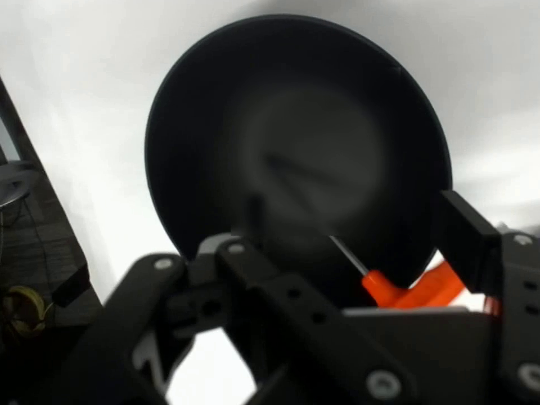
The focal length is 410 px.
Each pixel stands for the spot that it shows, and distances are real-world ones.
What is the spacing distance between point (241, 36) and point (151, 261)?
0.176 m

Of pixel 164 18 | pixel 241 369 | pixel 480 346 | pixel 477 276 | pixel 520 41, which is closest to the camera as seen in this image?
pixel 480 346

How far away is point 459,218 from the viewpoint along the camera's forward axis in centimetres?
14.3

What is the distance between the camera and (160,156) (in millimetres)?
292

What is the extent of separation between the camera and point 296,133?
307 mm

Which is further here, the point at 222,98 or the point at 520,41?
the point at 222,98

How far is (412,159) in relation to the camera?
257 millimetres

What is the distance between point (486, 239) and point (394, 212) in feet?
0.505

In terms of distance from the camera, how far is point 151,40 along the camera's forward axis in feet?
1.161

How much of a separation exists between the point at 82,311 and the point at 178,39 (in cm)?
163.4

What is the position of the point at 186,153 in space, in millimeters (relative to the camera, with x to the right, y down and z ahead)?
(-61, -36, 307)

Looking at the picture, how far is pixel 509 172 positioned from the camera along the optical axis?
259 millimetres

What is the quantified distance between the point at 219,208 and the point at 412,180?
148 mm

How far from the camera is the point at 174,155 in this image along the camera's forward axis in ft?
0.986

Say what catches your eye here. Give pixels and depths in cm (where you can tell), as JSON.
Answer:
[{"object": "handle", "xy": [423, 289]}, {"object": "round bowl", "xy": [295, 62], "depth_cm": 26.7}]

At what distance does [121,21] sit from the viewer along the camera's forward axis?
0.361 meters

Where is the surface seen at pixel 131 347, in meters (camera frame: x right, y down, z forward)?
(-0.027, 0.029, 0.084)

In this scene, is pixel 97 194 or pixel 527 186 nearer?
pixel 527 186
